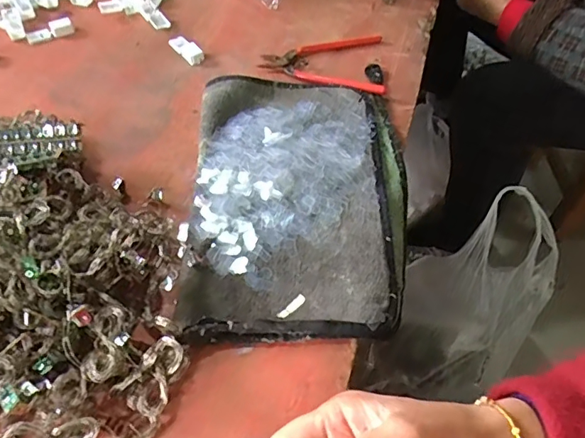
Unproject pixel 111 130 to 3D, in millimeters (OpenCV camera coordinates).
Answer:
(-184, -90, 507)

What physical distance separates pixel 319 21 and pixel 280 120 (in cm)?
21.1

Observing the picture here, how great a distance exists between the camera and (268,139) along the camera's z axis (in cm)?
47.1

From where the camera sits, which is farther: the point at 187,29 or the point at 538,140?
the point at 538,140

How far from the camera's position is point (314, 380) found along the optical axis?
352mm

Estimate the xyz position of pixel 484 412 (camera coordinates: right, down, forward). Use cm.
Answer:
(10.2, 10.3, 26.5)

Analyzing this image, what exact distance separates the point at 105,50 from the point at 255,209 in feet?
1.03

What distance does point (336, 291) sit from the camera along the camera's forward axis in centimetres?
38.8

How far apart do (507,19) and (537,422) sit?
633 mm

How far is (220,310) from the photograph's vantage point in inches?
14.82

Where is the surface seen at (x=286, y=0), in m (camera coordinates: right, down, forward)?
(-0.008, -0.284, 0.649)

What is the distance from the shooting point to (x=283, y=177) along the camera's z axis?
44.3 centimetres

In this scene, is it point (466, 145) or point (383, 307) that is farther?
point (466, 145)

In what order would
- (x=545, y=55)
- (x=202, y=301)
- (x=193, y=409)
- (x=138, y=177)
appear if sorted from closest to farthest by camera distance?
1. (x=193, y=409)
2. (x=202, y=301)
3. (x=138, y=177)
4. (x=545, y=55)

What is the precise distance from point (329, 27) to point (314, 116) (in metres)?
0.18

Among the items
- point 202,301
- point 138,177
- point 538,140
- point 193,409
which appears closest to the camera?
point 193,409

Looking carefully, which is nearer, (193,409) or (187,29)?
(193,409)

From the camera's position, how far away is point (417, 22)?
63.6cm

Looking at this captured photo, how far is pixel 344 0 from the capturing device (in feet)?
2.16

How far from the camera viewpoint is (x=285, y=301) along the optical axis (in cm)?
38.3

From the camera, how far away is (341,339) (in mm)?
369

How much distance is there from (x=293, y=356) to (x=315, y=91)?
11.39 inches

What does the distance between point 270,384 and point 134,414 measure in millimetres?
94
